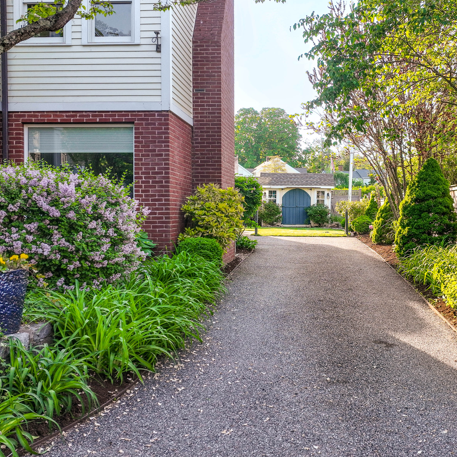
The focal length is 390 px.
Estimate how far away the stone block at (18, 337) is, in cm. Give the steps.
Edge pixels: (7, 335), (29, 347)
Real size ≈ 21.2 cm
Size in the image = √((29 - 7)² + (347 - 335)²) = 25 px
Depth = focal length · real size / size in the image = 390 · 21.2 / 25 = 330.7 cm
